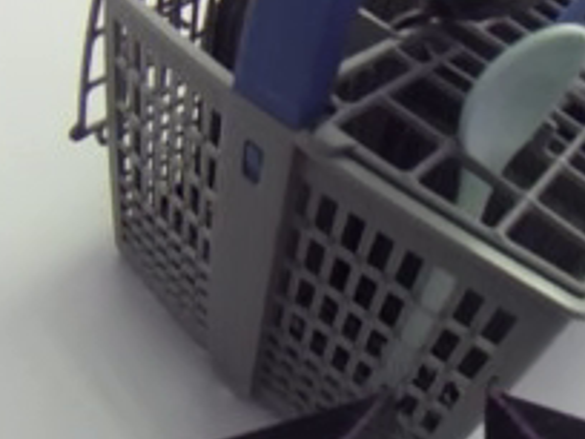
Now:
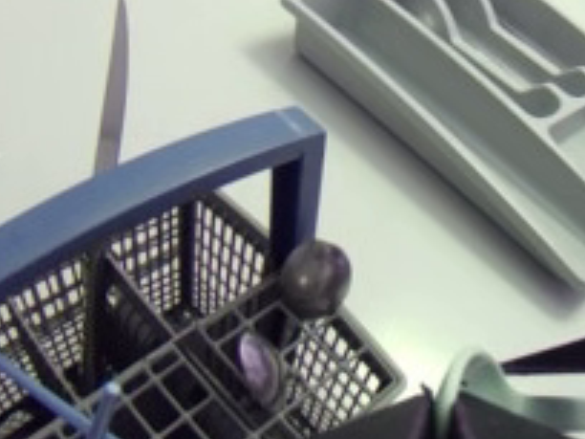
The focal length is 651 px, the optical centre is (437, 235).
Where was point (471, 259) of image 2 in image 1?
out of view
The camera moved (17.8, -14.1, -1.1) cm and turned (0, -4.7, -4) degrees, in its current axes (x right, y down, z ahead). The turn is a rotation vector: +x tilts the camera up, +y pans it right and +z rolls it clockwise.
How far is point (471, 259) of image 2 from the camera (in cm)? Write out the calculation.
Same point in image 1: out of view, so can't triangulate
Estimated depth ~ 47.6 cm
